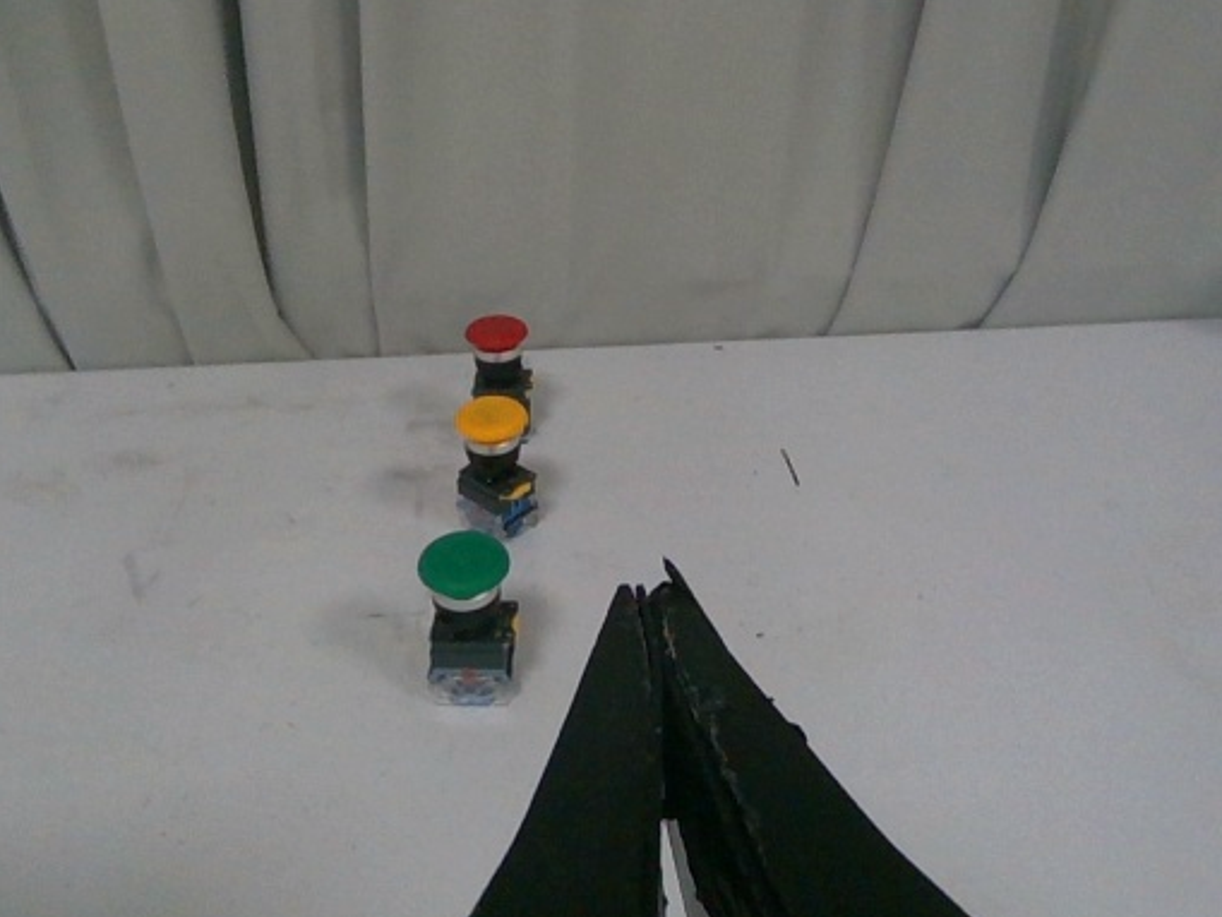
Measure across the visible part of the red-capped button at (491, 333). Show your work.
True size ≈ 3.6 cm
Edge pixels: (466, 333), (526, 333)
Size in pixels = 526 - 466 = 60 px
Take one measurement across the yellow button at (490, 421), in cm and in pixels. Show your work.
True size ≈ 3.6 cm
Edge pixels: (457, 421), (526, 421)
Size in pixels = 526 - 457 = 69 px
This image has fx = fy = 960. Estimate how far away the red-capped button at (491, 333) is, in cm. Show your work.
Depth = focal length · true size / size in pixels = 960 · 3.6 / 60 = 57.6 cm
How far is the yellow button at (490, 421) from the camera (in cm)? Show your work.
Depth = focal length · true size / size in pixels = 960 · 3.6 / 69 = 50.1 cm
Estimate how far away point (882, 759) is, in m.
0.40
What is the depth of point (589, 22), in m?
0.56
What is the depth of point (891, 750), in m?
0.40
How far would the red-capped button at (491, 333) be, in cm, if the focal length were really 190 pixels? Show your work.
Depth = focal length · true size / size in pixels = 190 · 3.6 / 60 = 11.4 cm
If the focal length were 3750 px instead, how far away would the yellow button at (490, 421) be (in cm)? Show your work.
Depth = focal length · true size / size in pixels = 3750 · 3.6 / 69 = 195.7 cm
